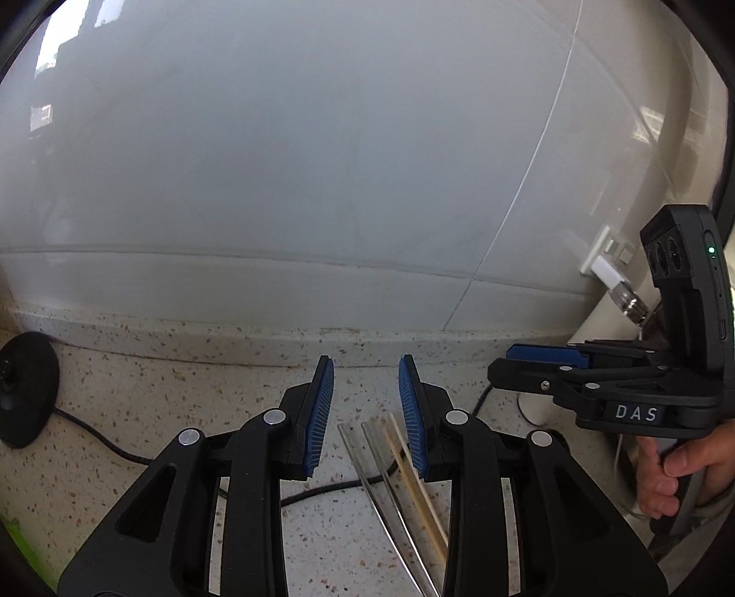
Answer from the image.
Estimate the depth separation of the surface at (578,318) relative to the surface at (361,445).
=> ~17.7cm
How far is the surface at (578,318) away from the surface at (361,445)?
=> ~46.4cm
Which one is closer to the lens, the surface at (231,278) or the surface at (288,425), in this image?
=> the surface at (288,425)
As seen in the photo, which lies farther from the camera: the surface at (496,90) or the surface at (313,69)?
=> the surface at (496,90)
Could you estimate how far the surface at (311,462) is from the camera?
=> ~7.1cm
